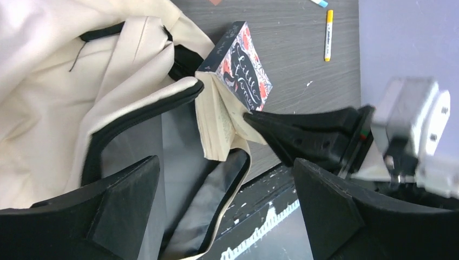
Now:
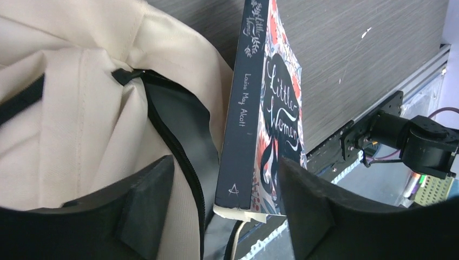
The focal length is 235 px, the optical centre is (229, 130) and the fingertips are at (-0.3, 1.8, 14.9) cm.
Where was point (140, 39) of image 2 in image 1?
[175, 28]
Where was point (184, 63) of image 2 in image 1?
[198, 46]
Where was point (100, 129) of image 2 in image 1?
[147, 53]
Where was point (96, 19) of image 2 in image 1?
[153, 9]
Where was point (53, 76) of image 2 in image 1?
[130, 22]
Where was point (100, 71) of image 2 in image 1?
[156, 26]
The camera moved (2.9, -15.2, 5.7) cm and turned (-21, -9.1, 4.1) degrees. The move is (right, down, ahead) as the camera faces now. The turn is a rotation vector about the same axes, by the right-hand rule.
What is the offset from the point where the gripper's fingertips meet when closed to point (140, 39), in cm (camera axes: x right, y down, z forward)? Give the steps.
Same point in image 1: (175, 28)
Lens distortion: small
Corrected for the turn = (175, 28) rotated by (21, 9.1, -4.1) degrees = (192, -90)
Parallax in y = -90 - 39 = -129 px
Pixels from centre = -90 - 130 = -220 px
Depth = (focal length · move down - pixels from centre · move ahead) / parallax = (235 · (-15.2) - (-220) · 5.7) / (-129) = (-3572 - (-1254)) / (-129) = -2318 / (-129) = 18.0 cm
Right of the camera = (x - centre x) · depth / focal length = (140 - 229) · 18.0 / 235 = -6.8 cm
Down from the camera = (y - centre y) · depth / focal length = (39 - 130) · 18.0 / 235 = -7.0 cm
From the fingertips = (right, down, depth) - fingertips = (-6.8, -7.0, 18.0) - (-0.3, 1.8, 14.9) = (-6.5, -8.8, 3.1) cm
If I closed now, would that point be between the fingertips? no
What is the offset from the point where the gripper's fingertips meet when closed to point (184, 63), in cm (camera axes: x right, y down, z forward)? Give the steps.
Same point in image 1: (198, 46)
Lens distortion: small
Corrected for the turn = (198, 46) rotated by (21, 9.1, -4.1) degrees = (222, -68)
Parallax in y = -68 - 63 = -131 px
Pixels from centre = -68 - 130 = -198 px
Depth = (focal length · move down - pixels from centre · move ahead) / parallax = (235 · (-15.2) - (-198) · 5.7) / (-131) = (-3572 - (-1128.6)) / (-131) = -2443.4 / (-131) = 18.7 cm
Right of the camera = (x - centre x) · depth / focal length = (184 - 229) · 18.7 / 235 = -3.6 cm
Down from the camera = (y - centre y) · depth / focal length = (63 - 130) · 18.7 / 235 = -5.3 cm
From the fingertips = (right, down, depth) - fingertips = (-3.6, -5.3, 18.7) - (-0.3, 1.8, 14.9) = (-3.3, -7.1, 3.8) cm
If I closed now, would that point be between the fingertips? no
